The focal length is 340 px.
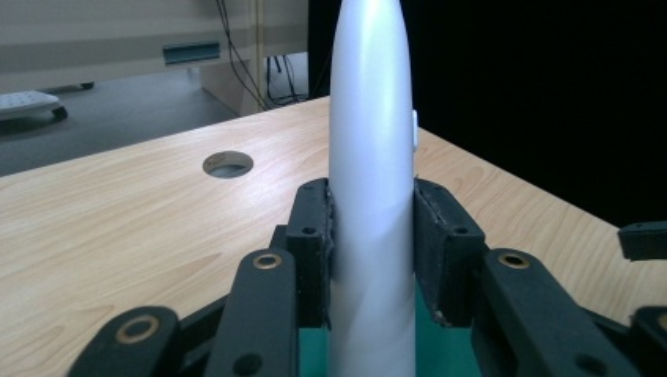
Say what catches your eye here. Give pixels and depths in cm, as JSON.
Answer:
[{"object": "toothbrush", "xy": [372, 181], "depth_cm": 9.2}]

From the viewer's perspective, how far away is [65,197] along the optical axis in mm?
281

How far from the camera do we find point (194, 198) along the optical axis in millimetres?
298

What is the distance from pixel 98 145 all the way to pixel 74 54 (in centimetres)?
45.9

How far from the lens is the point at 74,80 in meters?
1.078

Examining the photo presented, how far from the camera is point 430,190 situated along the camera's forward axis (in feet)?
0.314

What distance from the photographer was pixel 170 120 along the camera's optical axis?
5.335 feet

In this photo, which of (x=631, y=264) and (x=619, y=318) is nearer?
(x=619, y=318)

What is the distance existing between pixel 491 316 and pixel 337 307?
0.040 meters

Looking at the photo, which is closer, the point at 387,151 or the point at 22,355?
the point at 387,151

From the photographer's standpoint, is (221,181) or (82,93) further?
(82,93)

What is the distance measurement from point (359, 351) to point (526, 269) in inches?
1.86

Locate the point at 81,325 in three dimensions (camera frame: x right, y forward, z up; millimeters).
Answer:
(-149, 199, -81)

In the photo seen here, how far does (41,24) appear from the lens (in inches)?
37.93

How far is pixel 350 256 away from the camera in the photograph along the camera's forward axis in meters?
0.092

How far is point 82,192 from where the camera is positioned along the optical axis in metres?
0.288

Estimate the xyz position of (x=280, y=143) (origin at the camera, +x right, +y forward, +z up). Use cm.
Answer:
(-6.0, 38.5, 5.1)

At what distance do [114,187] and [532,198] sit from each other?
40.1cm
